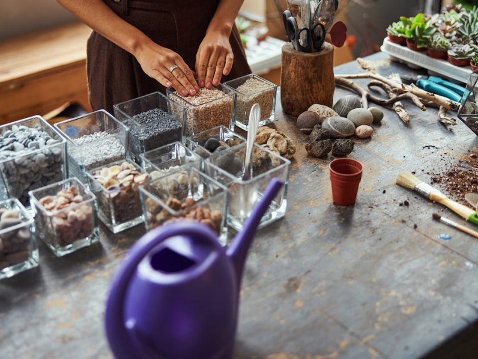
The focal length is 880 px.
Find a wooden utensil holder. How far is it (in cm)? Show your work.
Location: (306, 79)
Opposite edges: (298, 115), (325, 42)
Size in pixels = √((325 − 298)² + (115 − 42)²) = 78 px
True size ≈ 15.6 cm
Distance = focal length × true size ÷ size in pixels = 880 × 15.6 ÷ 78 = 176.0 cm
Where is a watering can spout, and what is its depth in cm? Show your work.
Location: (251, 228)
Opposite edges: (237, 286), (275, 178)
Size in pixels = √((275 − 237)² + (286 − 178)²) = 114 px
True size ≈ 15.8 cm
Distance = focal length × true size ÷ size in pixels = 880 × 15.8 ÷ 114 = 122.0 cm
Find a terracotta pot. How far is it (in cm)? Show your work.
Location: (345, 180)
Opposite edges: (344, 205), (346, 158)
Size in pixels = √((346 − 344)² + (205 − 158)²) = 47 px
True size ≈ 7.9 cm
Distance = focal length × true size ÷ size in pixels = 880 × 7.9 ÷ 47 = 147.9 cm
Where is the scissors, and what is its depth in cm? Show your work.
Location: (304, 34)
Opposite edges: (283, 21), (322, 47)
Size in pixels = √((322 − 283)² + (47 − 21)²) = 47 px
True size ≈ 9.1 cm
Distance = focal length × true size ÷ size in pixels = 880 × 9.1 ÷ 47 = 170.4 cm
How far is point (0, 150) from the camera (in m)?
1.473
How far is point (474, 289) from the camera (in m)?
1.320
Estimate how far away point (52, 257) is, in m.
1.401
